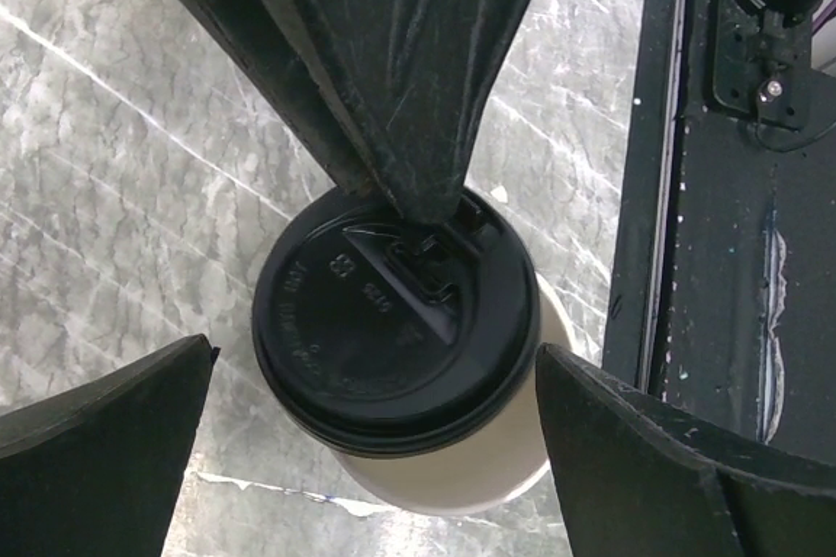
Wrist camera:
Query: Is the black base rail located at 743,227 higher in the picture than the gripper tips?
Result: Yes.
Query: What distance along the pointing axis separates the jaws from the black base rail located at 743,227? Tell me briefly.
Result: Roughly 6.5 inches.
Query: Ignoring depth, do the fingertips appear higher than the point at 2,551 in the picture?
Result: Yes.
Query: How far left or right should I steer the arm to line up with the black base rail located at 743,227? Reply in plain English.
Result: Roughly 8.5 inches right for the black base rail located at 743,227.
